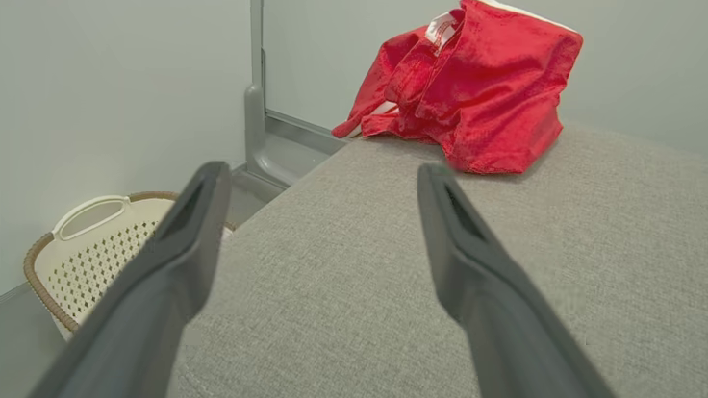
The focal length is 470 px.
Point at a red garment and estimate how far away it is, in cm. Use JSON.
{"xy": [465, 80], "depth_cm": 40.8}
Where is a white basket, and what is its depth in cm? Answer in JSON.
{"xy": [75, 261], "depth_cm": 65.2}
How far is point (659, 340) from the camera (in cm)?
26.0
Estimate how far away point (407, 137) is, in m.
0.475
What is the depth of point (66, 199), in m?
0.664
